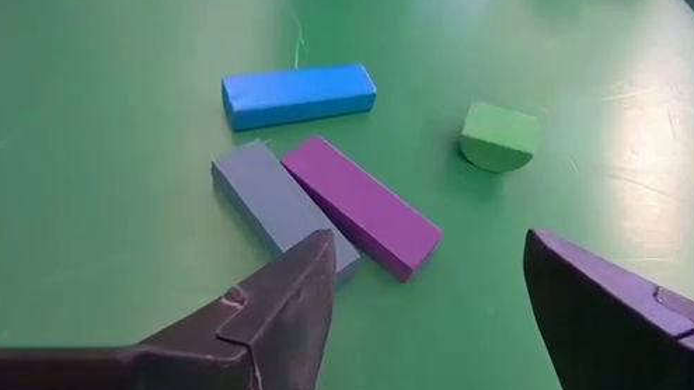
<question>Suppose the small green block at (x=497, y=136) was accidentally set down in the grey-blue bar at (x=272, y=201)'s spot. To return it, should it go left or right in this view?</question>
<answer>right</answer>
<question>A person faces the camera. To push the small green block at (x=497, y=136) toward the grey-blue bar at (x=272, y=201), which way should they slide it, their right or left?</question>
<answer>right</answer>
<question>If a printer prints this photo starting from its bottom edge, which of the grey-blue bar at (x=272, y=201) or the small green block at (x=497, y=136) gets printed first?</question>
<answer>the grey-blue bar</answer>
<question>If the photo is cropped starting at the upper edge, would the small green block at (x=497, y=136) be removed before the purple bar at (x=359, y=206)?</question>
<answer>yes</answer>
